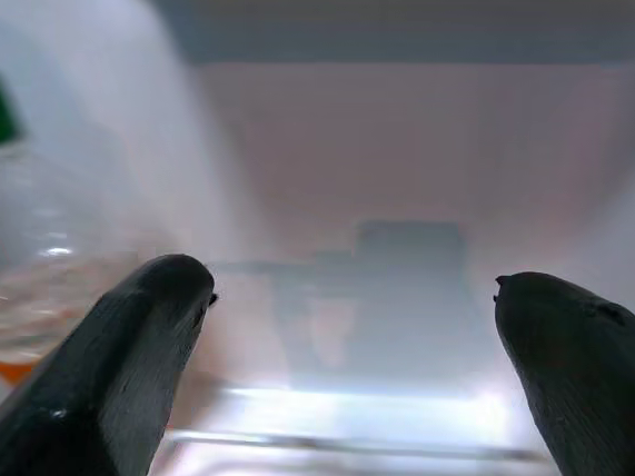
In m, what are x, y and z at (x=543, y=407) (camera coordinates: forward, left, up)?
(0.084, -0.043, -0.032)

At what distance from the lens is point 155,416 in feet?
0.240

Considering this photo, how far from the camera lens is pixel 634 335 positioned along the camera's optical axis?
0.227 feet

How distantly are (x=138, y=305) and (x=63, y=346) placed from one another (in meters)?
0.012

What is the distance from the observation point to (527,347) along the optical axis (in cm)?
8.9

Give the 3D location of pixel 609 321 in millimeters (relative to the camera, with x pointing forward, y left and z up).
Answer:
(72, -47, -13)

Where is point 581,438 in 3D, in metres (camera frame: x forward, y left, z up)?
(0.073, -0.043, -0.033)

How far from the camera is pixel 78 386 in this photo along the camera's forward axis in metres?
0.058

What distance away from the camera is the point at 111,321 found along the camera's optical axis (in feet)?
0.221

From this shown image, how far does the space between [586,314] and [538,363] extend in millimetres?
15

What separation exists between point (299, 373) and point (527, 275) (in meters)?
0.183

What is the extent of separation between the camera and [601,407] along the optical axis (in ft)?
0.221

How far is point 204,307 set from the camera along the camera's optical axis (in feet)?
0.342

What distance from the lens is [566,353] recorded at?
0.249 feet

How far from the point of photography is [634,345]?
0.221 ft
